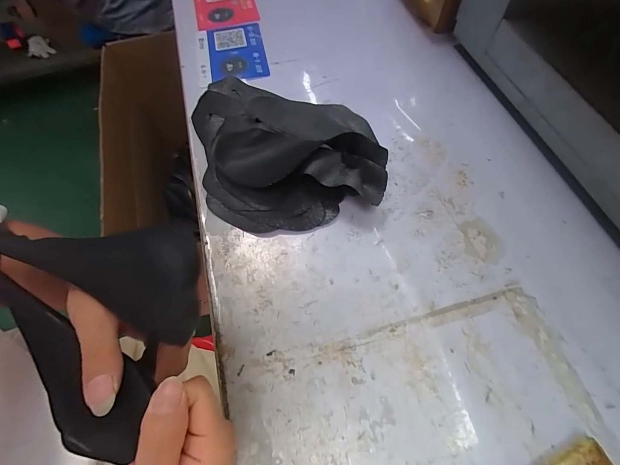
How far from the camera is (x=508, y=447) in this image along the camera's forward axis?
0.928ft

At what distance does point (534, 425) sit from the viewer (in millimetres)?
289

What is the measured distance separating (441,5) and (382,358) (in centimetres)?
54.6

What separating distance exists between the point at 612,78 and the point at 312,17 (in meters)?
0.760

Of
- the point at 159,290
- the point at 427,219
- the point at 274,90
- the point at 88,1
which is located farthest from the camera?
the point at 88,1

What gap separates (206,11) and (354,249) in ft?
2.091

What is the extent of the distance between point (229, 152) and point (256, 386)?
28.3 centimetres

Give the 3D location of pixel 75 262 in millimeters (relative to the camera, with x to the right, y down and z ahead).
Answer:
(-187, 24, 251)

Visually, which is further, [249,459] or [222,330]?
[222,330]

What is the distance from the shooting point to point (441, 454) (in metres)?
0.283

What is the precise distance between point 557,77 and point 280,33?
75.8 cm

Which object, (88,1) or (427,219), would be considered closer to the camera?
(427,219)

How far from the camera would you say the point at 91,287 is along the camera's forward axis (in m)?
0.241

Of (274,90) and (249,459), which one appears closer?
(249,459)

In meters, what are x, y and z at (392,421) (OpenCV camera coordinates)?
(0.078, 0.177, 0.295)

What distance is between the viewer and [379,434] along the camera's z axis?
291 mm

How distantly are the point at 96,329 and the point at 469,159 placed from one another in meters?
0.450

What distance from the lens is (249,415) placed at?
30.4 centimetres

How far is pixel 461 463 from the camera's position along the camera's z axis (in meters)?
0.279

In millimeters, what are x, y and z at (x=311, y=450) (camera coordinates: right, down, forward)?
(1, 199, 288)

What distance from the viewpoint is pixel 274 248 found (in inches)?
15.17

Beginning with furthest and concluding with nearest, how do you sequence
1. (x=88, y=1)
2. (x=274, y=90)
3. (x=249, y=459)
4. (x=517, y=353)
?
(x=88, y=1)
(x=274, y=90)
(x=517, y=353)
(x=249, y=459)

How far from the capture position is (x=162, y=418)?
18.8 centimetres
